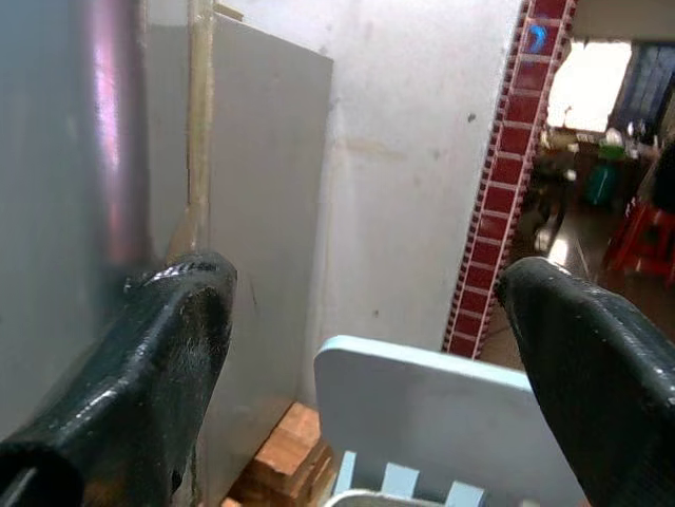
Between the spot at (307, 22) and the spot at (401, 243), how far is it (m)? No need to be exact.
~0.48 m
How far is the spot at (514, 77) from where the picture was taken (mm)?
737 mm, roughly.
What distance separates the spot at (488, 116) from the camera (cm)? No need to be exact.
Close to 76 cm.
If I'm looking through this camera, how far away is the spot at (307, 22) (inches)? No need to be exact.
33 in or so.
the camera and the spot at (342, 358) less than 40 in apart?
yes
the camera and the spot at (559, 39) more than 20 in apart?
yes
